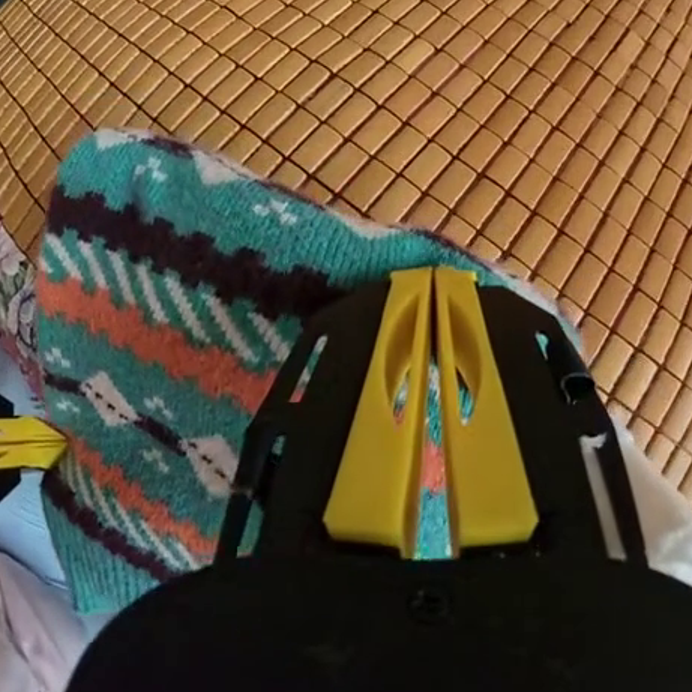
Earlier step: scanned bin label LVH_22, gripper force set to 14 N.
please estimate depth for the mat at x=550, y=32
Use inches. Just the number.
11.8
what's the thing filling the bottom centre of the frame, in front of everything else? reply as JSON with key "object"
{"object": "gripper"}
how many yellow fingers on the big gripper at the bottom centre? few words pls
two fingers
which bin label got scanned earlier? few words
LVH_22
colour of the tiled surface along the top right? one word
tan
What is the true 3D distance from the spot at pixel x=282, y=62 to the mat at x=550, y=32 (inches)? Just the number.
10.4
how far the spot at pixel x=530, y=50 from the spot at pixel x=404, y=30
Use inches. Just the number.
4.8
